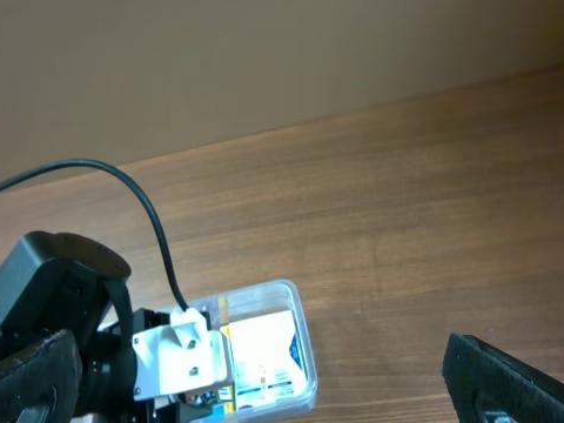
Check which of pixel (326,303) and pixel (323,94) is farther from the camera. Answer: Pixel (323,94).
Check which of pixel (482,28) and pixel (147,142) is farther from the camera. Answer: Pixel (147,142).
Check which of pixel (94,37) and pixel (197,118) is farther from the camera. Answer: Pixel (197,118).
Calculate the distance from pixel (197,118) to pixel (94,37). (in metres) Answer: ~0.213 m.
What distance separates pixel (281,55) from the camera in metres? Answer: ~0.636 m.
